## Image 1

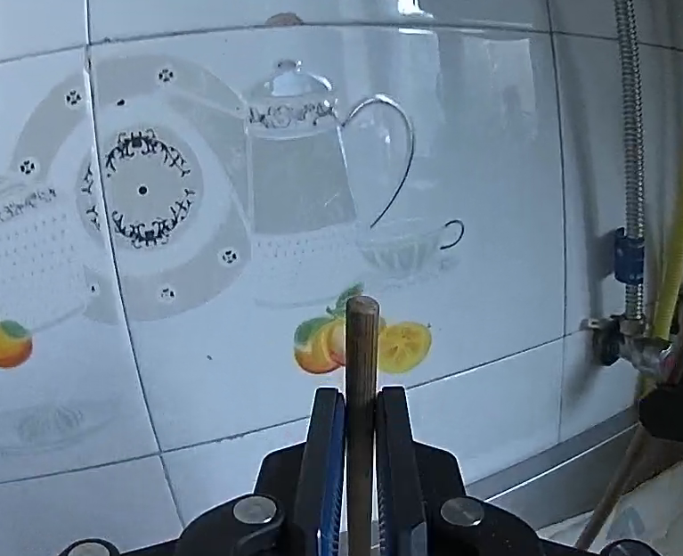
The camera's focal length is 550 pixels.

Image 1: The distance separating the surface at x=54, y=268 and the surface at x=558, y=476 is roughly 42.8 cm.
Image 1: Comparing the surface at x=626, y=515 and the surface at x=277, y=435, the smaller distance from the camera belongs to the surface at x=277, y=435.
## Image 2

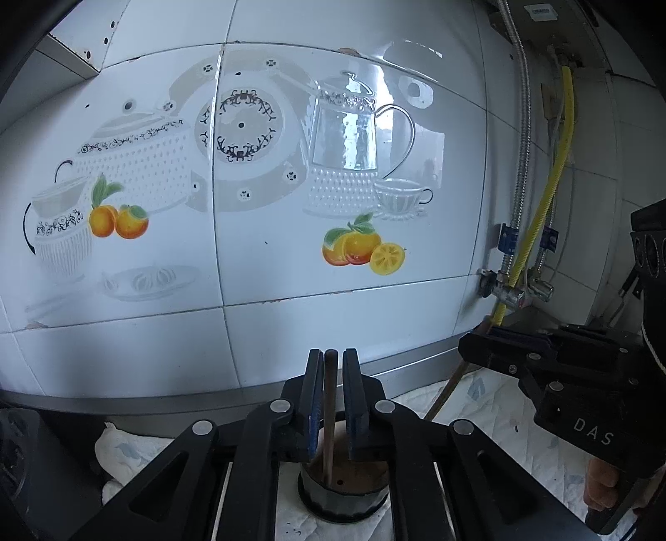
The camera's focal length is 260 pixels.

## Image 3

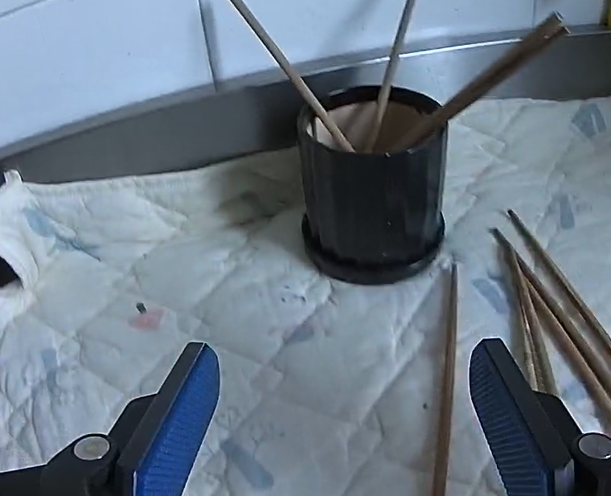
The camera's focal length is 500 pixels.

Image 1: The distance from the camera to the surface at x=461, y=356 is 40.4 cm.
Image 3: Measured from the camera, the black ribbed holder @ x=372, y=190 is 31.6 cm away.
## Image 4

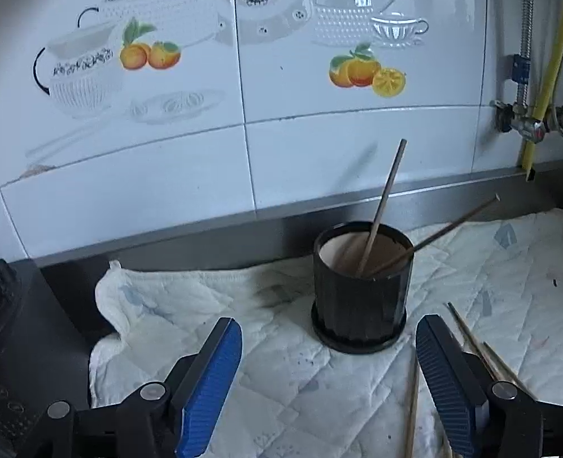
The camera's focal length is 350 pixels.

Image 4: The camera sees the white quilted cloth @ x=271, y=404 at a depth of 32.3 cm.
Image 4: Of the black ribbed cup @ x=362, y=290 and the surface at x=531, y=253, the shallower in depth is the black ribbed cup @ x=362, y=290.
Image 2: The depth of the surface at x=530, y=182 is 33.7 cm.
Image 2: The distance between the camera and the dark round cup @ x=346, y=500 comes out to 17.7 cm.
